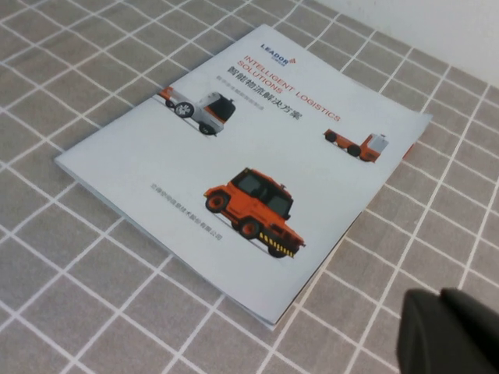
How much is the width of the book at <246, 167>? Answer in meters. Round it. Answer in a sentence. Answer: For the book at <246, 167>, the width is 0.22 meters.
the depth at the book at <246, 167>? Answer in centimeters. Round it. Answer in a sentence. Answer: The camera is separated from the book at <246, 167> by 42 centimeters.
